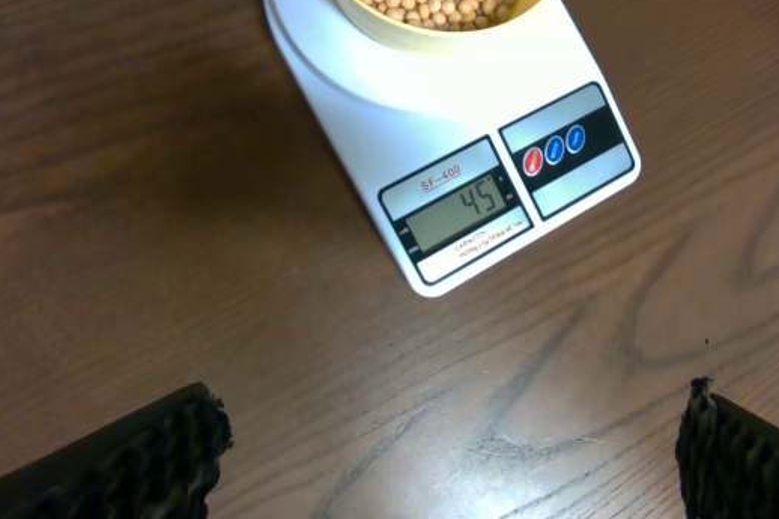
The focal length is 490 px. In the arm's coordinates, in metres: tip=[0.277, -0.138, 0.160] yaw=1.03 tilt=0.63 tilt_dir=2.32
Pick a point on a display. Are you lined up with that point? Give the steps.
Display: at (474, 202)
Spot straight below the gripper: (392, 355)
Gap right in the picture ≈ 0.040 m
Gap up in the picture ≈ 0.080 m
Picture right, in the arm's axes = (cos(yaw), sin(yaw)) = (cos(1.03), sin(1.03)) = (0.515, 0.857)
Picture up, in the arm's axes = (-sin(yaw), cos(yaw)) = (-0.857, 0.515)
Move = gap right × picture right + gap up × picture up = 0.040 × (0.515, 0.857) + 0.080 × (-0.857, 0.515) = (-0.048, 0.075) m
Goal = tip + move = (0.277, -0.138) + (-0.048, 0.075) = (0.229, -0.063) m
Distance to move = √((-0.048)² + 0.075²) = 0.089 m
Lined up (within 0.02 m)? 0.089 ≥ 0.02, so no
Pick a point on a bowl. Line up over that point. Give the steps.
Bowl: at (397, 35)
Spot straight below the gripper: (392, 355)
Gap right in the picture ≈ -0.007 m
Gap up in the picture ≈ 0.134 m
Picture right, in the arm's axes = (cos(yaw), sin(yaw)) = (cos(1.03), sin(1.03)) = (0.515, 0.857)
Picture up, in the arm's axes = (-sin(yaw), cos(yaw)) = (-0.857, 0.515)
Move = gap right × picture right + gap up × picture up = -0.007 × (0.515, 0.857) + 0.134 × (-0.857, 0.515) = (-0.118, 0.063) m
Goal = tip + move = (0.277, -0.138) + (-0.118, 0.063) = (0.159, -0.075) m
Distance to move = √((-0.118)² + 0.063²) = 0.134 m
Lined up to begin with (within 0.02 m)? 0.134 ≥ 0.02, so no
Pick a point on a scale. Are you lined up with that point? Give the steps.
Scale: at (484, 145)
Spot straight below the gripper: (392, 355)
Gap right in the picture ≈ 0.044 m
Gap up in the picture ≈ 0.110 m
Picture right, in the arm's axes = (cos(yaw), sin(yaw)) = (cos(1.03), sin(1.03)) = (0.515, 0.857)
Picture up, in the arm's axes = (-sin(yaw), cos(yaw)) = (-0.857, 0.515)
Move = gap right × picture right + gap up × picture up = 0.044 × (0.515, 0.857) + 0.110 × (-0.857, 0.515) = (-0.072, 0.094) m
Goal = tip + move = (0.277, -0.138) + (-0.072, 0.094) = (0.205, -0.044) m
Distance to move = √((-0.072)² + 0.094²) = 0.118 m
Lined up (within 0.02 m)? 0.118 ≥ 0.02, so no
